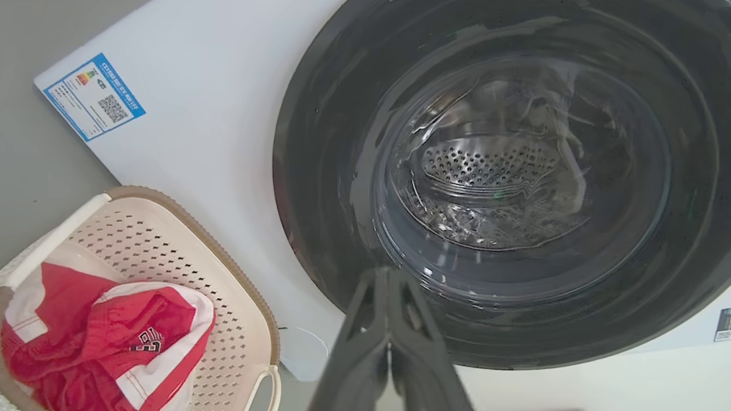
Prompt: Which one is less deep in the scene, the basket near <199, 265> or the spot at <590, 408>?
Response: The basket near <199, 265> sits closer.

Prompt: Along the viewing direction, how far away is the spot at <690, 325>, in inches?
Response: It's about 17.7 in away.

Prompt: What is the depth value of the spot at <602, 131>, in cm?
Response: Maybe 37.2 cm.

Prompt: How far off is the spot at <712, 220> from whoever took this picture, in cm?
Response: About 34.2 cm.

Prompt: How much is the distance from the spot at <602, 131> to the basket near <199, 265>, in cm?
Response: approx 48.4 cm

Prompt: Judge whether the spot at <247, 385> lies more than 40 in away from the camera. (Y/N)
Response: N

